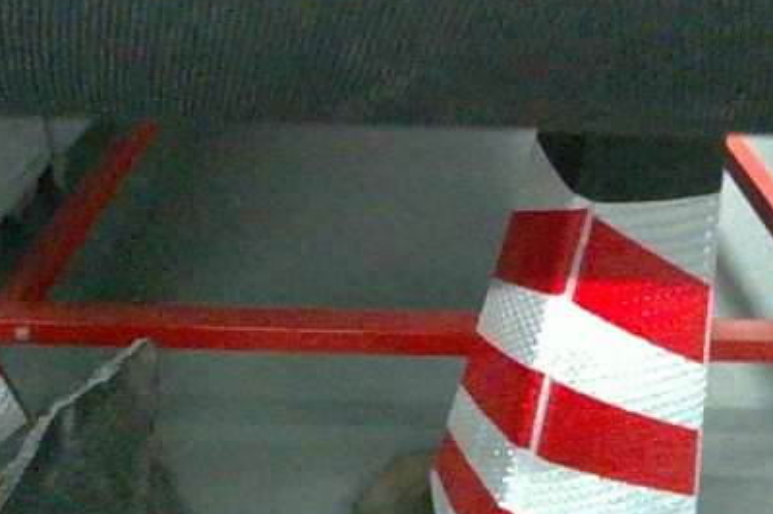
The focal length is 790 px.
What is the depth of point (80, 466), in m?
0.082
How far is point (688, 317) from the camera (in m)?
0.551
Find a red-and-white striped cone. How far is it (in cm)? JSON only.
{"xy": [569, 458], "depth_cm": 58.2}
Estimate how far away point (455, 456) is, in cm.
72.5
